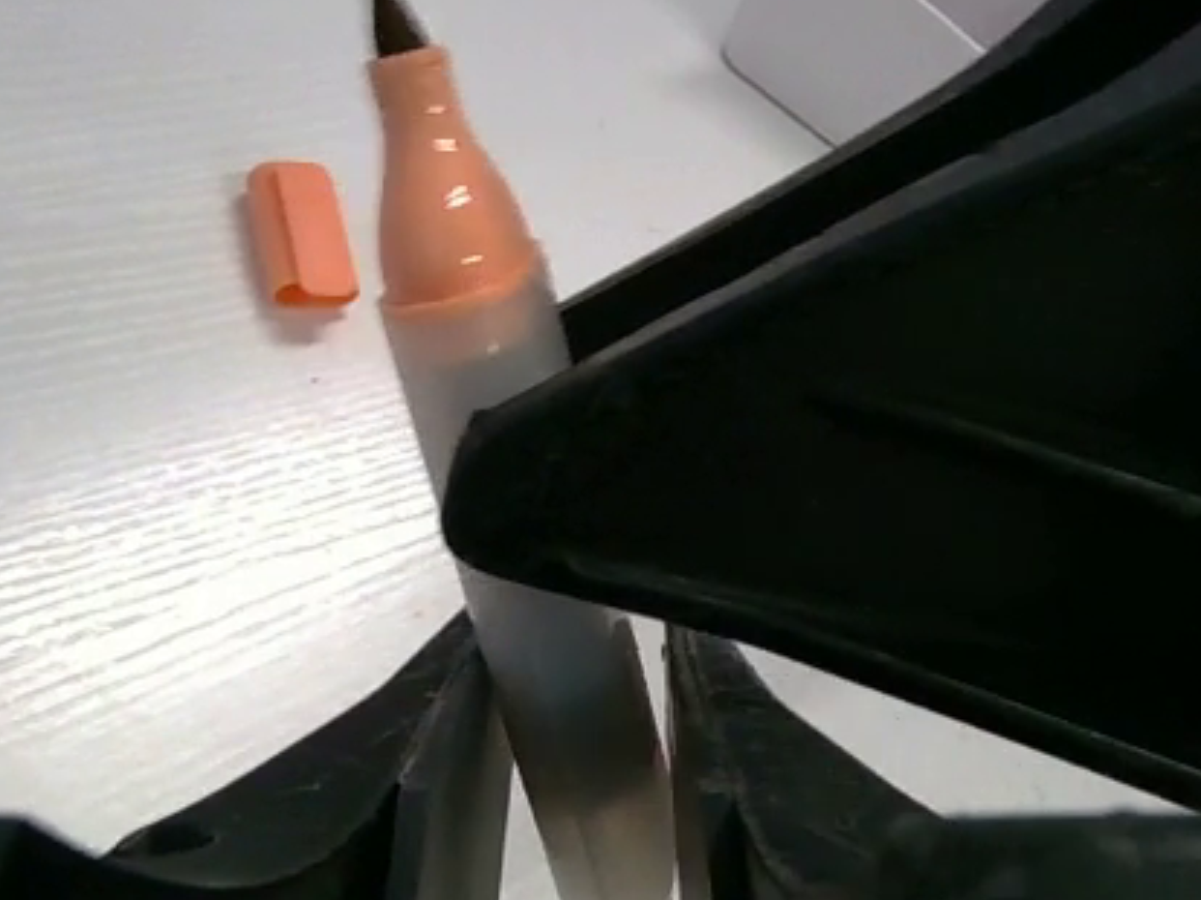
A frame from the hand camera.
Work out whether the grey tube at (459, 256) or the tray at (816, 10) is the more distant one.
The tray.
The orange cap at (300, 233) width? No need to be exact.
22 mm.
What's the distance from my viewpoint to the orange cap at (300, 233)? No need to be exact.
292 mm.
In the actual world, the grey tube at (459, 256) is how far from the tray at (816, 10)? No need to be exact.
357 mm.
